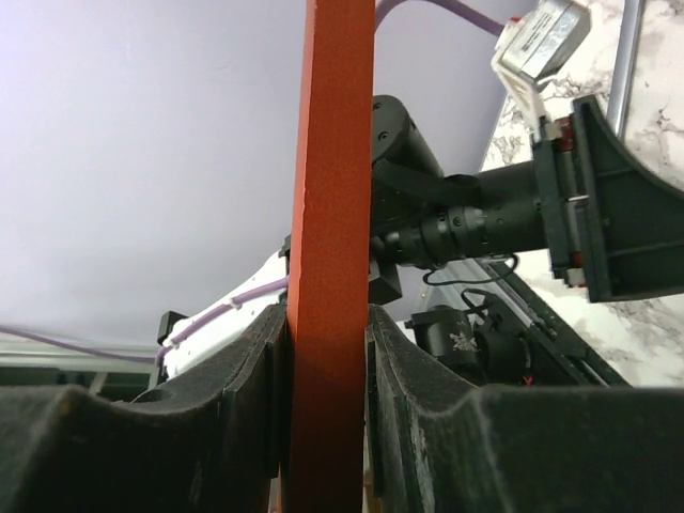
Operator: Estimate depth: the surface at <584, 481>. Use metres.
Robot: 0.030 m
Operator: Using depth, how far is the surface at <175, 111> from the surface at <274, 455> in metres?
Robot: 0.587 m
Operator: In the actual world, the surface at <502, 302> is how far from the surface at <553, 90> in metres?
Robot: 0.271 m
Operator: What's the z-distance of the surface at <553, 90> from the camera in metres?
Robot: 0.504 m
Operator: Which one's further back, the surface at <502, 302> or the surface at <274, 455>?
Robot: the surface at <502, 302>
